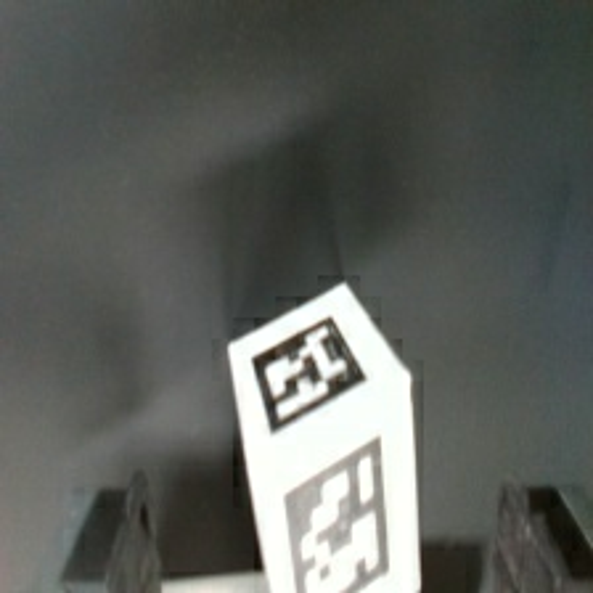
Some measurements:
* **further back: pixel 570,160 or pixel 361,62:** Pixel 570,160
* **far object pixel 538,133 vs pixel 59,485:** Pixel 538,133
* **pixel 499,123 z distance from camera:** 11.1 cm
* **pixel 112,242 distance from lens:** 8.6 cm
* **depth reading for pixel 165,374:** 9.5 cm
